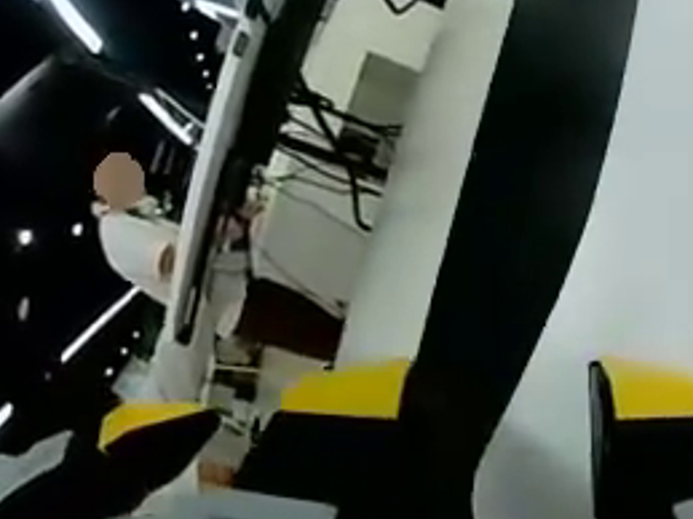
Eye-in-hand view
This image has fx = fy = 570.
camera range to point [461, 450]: 17.5 cm
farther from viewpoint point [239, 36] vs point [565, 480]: point [239, 36]
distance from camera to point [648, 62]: 12.5 cm
